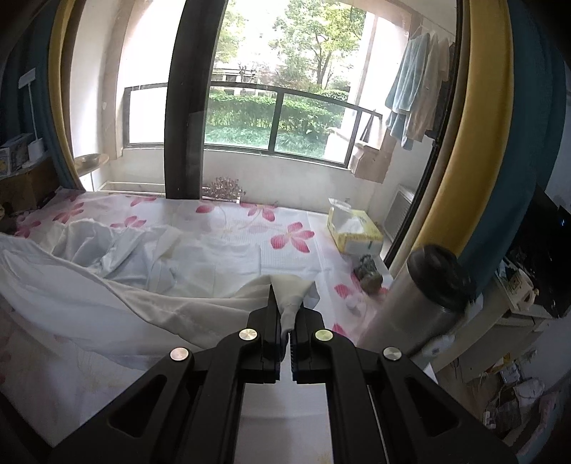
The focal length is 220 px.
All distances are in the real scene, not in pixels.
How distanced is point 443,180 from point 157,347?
631 mm

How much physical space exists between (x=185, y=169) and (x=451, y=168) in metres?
0.684

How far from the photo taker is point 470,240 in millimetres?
448

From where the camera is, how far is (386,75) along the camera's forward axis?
4.747ft

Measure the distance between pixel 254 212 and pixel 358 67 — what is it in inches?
75.34

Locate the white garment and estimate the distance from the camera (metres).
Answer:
[118,299], 0.212 metres

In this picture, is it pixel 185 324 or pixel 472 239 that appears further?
pixel 472 239

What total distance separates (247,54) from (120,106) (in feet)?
4.102

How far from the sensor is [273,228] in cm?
46.7

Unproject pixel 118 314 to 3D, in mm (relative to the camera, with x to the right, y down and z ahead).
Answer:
(-201, 94, 201)

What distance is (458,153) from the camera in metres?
0.366

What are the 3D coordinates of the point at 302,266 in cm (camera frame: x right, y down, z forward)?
(3.2, 5.0, 38.1)

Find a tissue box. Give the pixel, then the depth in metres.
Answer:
(355, 232), 0.407 metres

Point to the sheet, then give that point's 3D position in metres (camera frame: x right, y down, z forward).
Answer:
[232,228], at (-0.107, -0.020, 0.449)

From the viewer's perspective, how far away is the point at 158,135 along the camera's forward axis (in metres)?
1.685

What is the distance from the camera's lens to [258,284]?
17.4cm

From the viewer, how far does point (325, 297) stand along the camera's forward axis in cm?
32.4

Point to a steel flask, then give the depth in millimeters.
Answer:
(418,303), 154 millimeters

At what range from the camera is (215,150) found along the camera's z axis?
1.703 meters

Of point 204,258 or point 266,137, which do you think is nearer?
point 204,258
